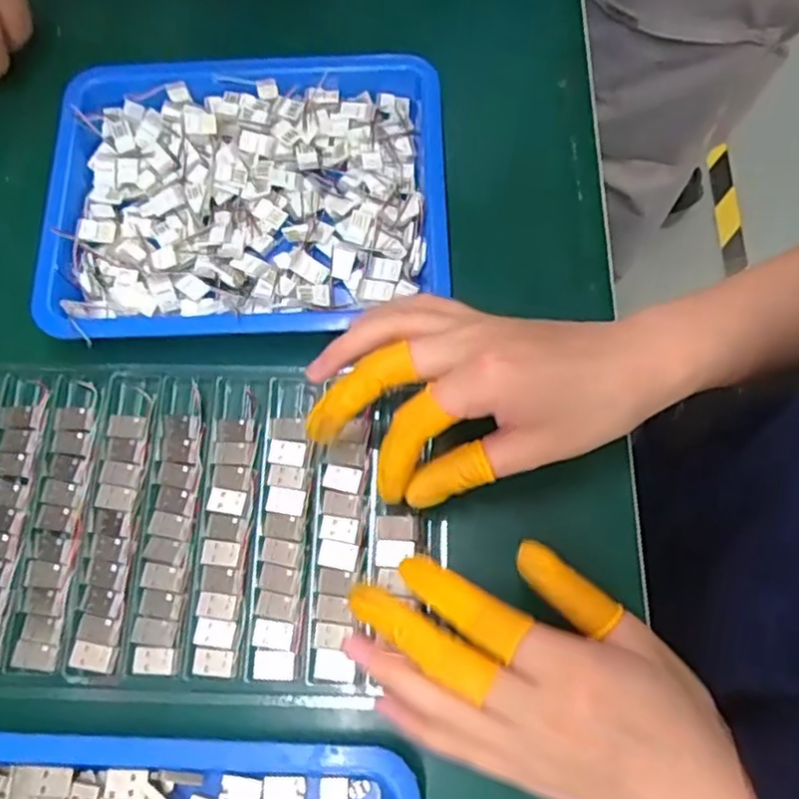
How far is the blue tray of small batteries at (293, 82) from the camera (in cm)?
37.4
